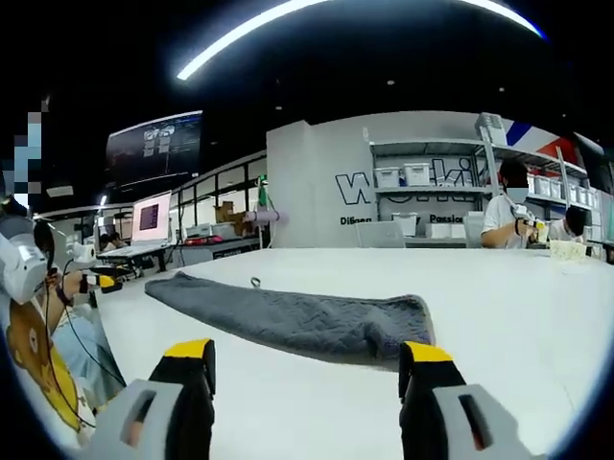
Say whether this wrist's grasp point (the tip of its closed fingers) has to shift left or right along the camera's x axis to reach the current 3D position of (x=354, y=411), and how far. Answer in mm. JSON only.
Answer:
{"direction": "right", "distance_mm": 30}

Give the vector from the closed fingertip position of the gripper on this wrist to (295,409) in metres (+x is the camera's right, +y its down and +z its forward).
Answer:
(-0.024, 0.094, 0.013)

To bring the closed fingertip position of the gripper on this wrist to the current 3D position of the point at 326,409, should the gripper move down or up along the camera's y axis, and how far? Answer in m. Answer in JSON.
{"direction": "down", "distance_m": 0.092}

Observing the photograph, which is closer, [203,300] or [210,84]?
[203,300]

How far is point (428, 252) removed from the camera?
2.764 feet

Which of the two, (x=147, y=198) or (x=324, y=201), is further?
(x=324, y=201)

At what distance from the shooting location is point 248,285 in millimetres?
546

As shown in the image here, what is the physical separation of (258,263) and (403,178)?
192.9 cm

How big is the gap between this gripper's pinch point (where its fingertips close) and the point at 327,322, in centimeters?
15.5

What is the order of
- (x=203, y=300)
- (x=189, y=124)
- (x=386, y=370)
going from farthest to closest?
1. (x=189, y=124)
2. (x=203, y=300)
3. (x=386, y=370)

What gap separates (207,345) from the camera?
87 millimetres

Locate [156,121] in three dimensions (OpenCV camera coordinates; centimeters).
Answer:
(-72.8, -60.2, 62.3)

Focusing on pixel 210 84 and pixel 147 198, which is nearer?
pixel 147 198

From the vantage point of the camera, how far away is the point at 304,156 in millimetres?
2830

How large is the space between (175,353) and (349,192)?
108.74 inches

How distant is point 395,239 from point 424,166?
3.016 feet

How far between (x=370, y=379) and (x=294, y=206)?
114.09 inches

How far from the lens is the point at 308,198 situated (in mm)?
2873

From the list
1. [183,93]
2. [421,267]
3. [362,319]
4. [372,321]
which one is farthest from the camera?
[183,93]

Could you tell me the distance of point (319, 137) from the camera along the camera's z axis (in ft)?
9.012

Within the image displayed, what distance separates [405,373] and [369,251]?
974 millimetres

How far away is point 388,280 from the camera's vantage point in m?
0.506

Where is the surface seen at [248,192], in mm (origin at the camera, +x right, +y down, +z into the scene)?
(-1227, -1117, 3956)

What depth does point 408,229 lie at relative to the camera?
2.048 meters

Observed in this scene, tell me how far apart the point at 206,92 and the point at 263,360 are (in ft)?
10.053

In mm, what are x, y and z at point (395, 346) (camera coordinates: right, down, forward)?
(91, 105, 179)

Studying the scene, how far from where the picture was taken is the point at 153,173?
2.211 feet
